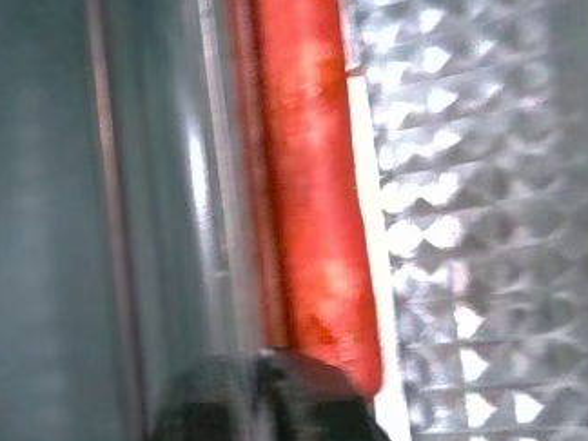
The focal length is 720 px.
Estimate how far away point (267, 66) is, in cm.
10.9
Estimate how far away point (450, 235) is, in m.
0.239
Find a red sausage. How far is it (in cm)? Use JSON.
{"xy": [302, 44], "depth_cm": 10.6}
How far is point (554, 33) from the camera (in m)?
0.225
